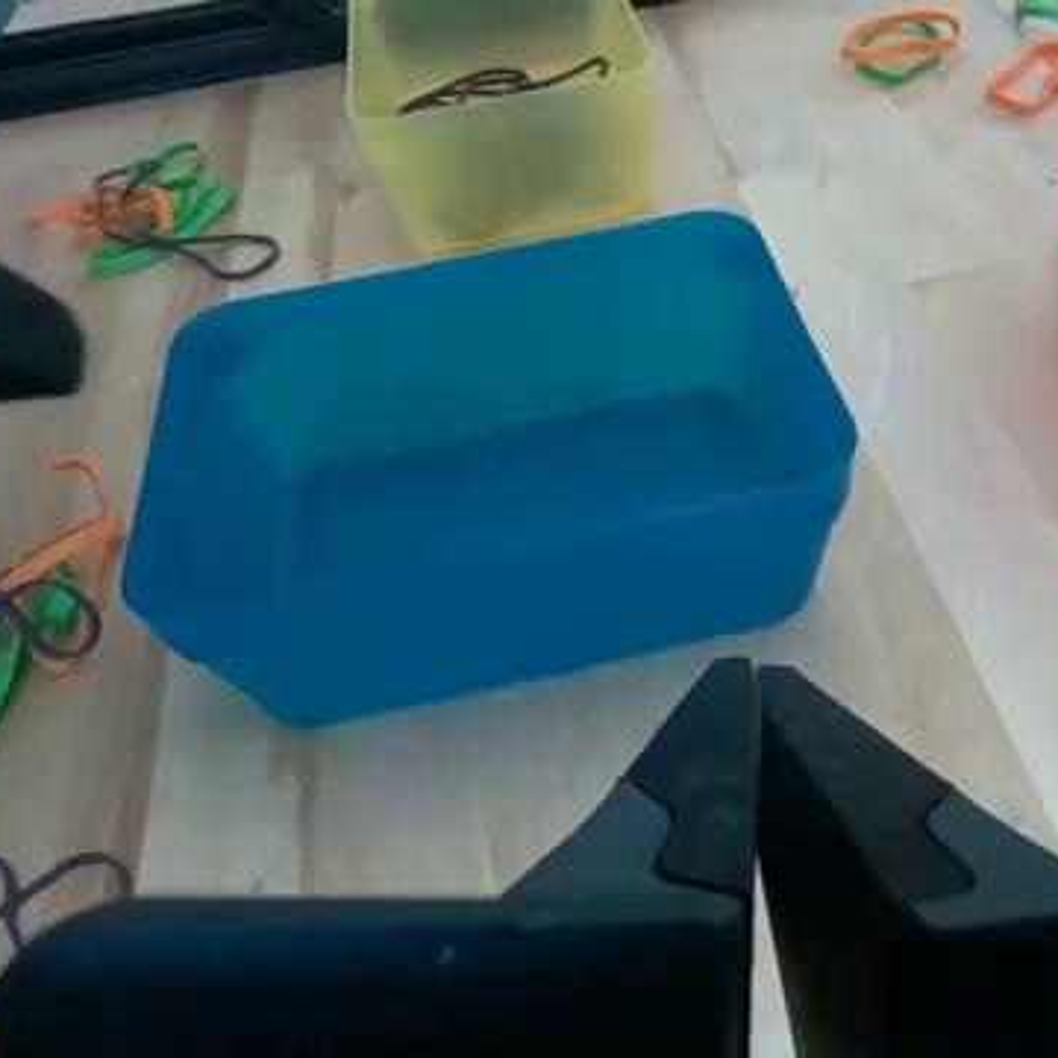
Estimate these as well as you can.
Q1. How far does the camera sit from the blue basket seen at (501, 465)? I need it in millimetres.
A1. 338 millimetres.

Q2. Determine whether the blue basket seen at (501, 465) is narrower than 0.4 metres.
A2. Yes.

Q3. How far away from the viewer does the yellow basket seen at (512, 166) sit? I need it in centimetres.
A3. 40.1 centimetres.

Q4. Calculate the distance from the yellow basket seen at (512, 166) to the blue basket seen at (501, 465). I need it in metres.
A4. 0.145 metres.

